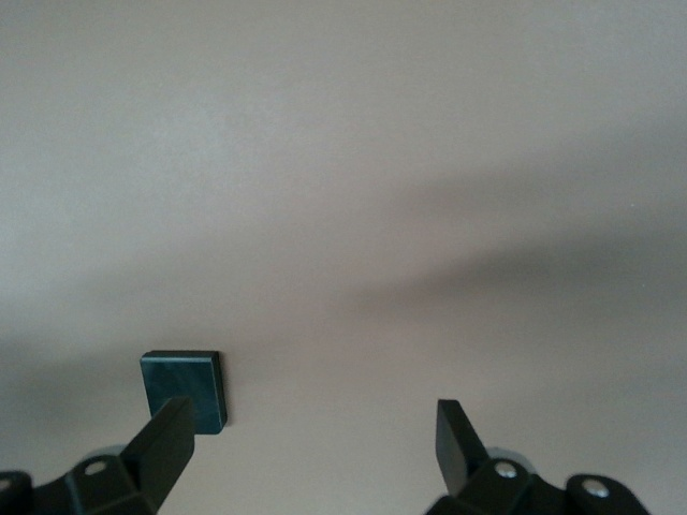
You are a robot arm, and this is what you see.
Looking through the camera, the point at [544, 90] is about 31 cm away.
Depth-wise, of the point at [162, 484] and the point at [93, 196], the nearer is the point at [162, 484].
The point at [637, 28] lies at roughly 30 cm from the camera.
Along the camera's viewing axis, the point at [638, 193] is 33 cm out.
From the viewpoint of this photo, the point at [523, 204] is 34 cm away.
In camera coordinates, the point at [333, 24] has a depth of 32 cm.
